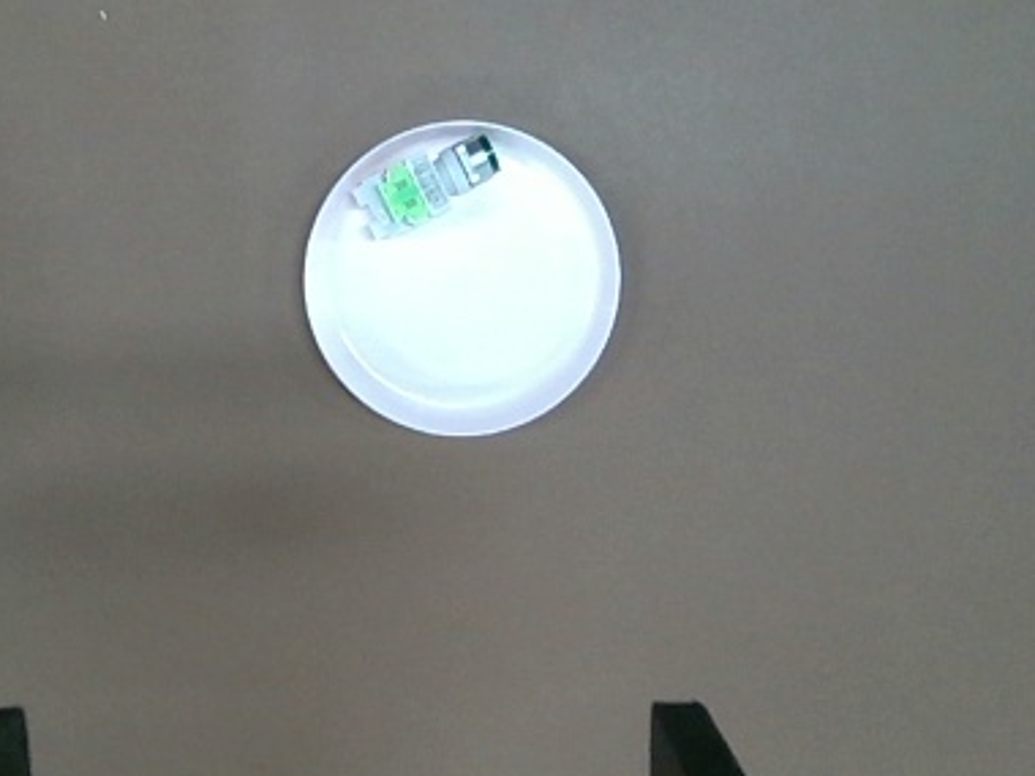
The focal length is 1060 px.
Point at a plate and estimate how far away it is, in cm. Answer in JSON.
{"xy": [467, 322], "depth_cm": 63.5}
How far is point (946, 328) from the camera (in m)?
0.633
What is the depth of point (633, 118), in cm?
62.1
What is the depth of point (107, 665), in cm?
66.8
